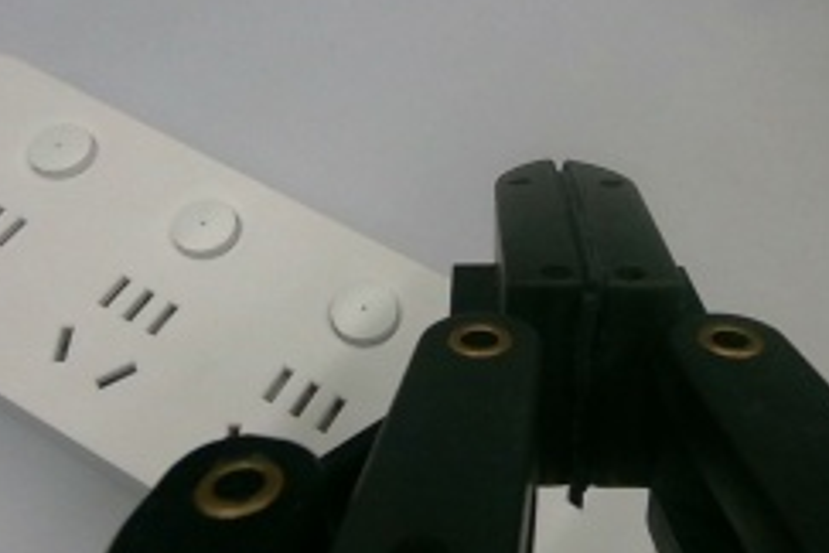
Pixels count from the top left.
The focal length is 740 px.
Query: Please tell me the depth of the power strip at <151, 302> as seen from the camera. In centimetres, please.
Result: About 15.8cm
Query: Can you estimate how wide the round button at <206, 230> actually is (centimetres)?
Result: About 1.5cm
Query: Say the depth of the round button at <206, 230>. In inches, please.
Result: About 6.6in
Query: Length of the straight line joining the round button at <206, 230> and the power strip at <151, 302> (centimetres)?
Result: About 2.0cm
